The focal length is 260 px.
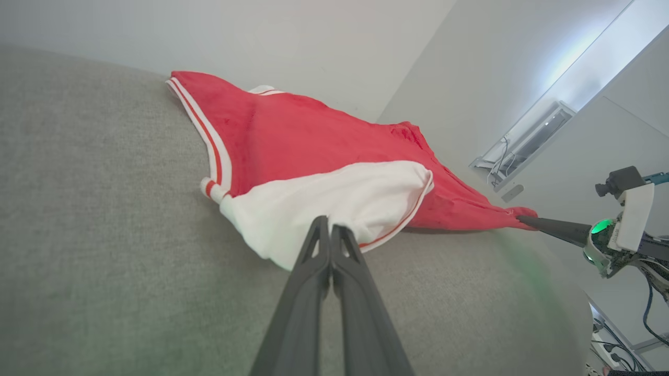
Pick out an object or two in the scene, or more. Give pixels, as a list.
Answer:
- white sleeve (292, 209)

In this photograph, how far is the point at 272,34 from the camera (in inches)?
18.60

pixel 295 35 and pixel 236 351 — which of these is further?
pixel 295 35

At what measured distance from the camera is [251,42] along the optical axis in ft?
1.525

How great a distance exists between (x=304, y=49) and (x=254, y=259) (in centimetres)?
49.5

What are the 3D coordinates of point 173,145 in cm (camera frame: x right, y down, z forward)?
(-13.5, -4.5, 21.0)

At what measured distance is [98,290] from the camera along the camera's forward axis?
0.389ft

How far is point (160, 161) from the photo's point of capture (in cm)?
19.1

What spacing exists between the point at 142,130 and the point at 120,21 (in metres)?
0.300

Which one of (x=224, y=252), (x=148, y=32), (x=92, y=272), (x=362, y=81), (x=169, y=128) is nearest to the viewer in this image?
(x=92, y=272)

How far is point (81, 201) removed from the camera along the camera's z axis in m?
0.142

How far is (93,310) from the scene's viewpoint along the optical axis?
11.3 cm

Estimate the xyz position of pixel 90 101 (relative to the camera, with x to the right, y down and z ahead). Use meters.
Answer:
(-0.204, -0.082, 0.203)

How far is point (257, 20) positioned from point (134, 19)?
0.617 ft

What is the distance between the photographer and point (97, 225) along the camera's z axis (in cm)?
13.8

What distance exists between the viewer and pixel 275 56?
50.3cm

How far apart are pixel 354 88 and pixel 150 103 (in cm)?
50.7

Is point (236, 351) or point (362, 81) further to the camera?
point (362, 81)
